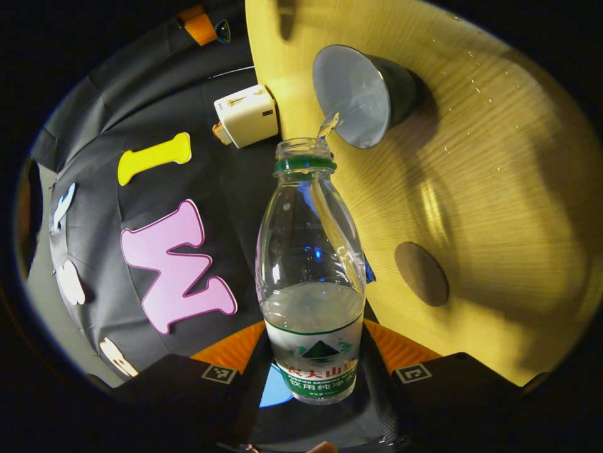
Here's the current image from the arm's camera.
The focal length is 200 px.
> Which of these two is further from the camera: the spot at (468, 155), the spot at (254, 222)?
spot at (254, 222)
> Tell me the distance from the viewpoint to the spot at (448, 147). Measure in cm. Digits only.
9.1
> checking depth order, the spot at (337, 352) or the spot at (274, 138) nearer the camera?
spot at (337, 352)
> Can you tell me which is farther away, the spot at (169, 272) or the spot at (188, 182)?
spot at (188, 182)
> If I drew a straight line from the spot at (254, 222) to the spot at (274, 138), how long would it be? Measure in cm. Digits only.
33.0
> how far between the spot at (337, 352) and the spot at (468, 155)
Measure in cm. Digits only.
15.0
